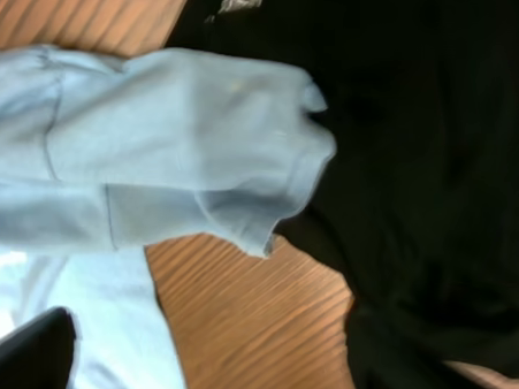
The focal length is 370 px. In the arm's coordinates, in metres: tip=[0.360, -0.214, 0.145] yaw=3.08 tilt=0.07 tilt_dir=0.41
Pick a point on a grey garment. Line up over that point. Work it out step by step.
Grey garment: pixel (45, 149)
Where the gripper would land: (224, 155)
Error right in the image ≈ -0.107 m
Error up in the image ≈ -0.003 m
Image right, in the arm's axes = (cos(yaw), sin(yaw)) = (cos(3.08), sin(3.08)) = (-0.998, 0.062)
Image up, in the arm's axes = (-sin(yaw), cos(yaw)) = (-0.062, -0.998)
Move = error right · image right + error up · image up = -0.107 · (-0.998, 0.062) + (-0.003) · (-0.062, -0.998) = (0.107, -0.004) m
Goal = tip + move = (0.360, -0.214) + (0.107, -0.004) = (0.467, -0.218) m
Length of the move = √(0.107² + (-0.004)²) = 0.107 m
Lined up already (within 0.02 m)? 0.107 ≥ 0.02, so no
